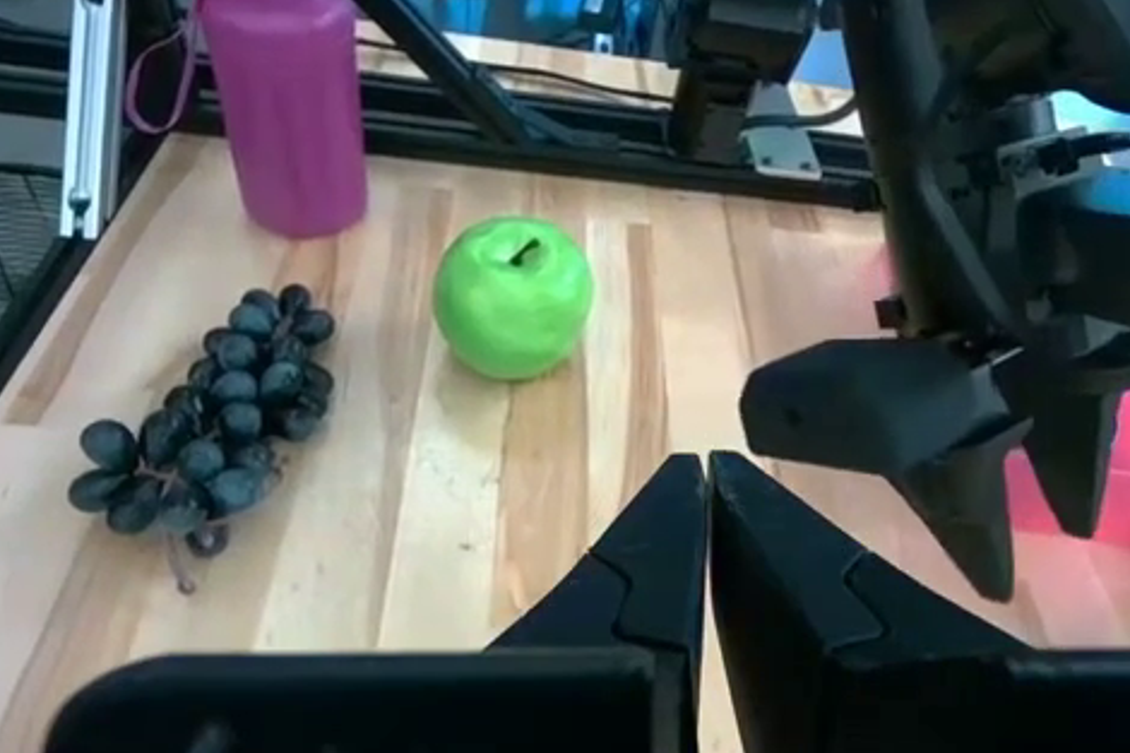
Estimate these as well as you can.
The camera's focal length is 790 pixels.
The physical width of the green apple seen at [513, 275] comes out to eight centimetres.
